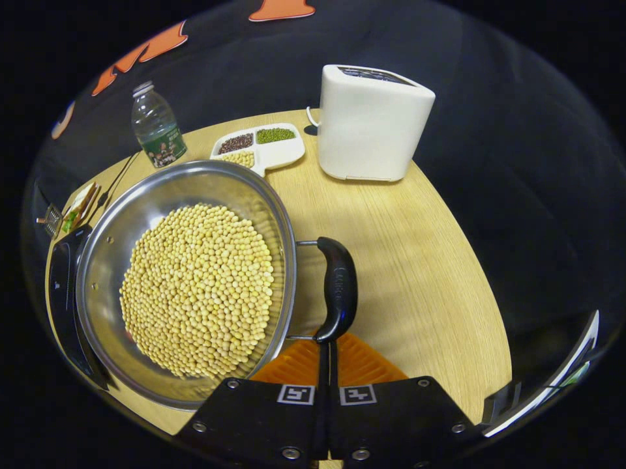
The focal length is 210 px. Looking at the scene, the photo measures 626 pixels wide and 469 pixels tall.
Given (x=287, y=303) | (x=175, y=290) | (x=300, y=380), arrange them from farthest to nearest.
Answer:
(x=175, y=290) > (x=287, y=303) > (x=300, y=380)

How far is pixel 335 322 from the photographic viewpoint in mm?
108

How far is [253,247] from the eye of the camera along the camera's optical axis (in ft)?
0.656

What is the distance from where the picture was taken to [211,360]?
138 millimetres

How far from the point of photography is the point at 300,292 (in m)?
0.189

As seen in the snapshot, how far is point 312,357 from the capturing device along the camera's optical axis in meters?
0.096

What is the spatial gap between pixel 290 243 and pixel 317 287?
7.2cm

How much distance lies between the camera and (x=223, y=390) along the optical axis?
55 millimetres

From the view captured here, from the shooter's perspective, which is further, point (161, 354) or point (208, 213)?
point (208, 213)

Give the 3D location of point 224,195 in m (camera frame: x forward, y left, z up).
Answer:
(0.219, 0.096, 0.051)

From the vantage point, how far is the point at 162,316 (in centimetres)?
16.1

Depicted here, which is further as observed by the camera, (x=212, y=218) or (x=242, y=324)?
(x=212, y=218)

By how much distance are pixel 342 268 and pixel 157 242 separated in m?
0.219

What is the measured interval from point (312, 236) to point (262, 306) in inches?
3.80

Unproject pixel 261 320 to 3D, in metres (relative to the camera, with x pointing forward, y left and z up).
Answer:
(0.161, 0.043, -0.079)

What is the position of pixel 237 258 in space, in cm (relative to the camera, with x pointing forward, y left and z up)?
(19.5, 7.2, -2.4)

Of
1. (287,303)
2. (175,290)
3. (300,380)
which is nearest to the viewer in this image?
(300,380)

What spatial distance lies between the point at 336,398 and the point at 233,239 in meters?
0.186

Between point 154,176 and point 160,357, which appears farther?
point 154,176

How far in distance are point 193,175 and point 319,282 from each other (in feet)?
0.629

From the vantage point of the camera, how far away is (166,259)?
19.8 centimetres

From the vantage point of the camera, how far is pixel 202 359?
0.455 ft

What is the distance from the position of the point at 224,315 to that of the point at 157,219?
0.562 feet
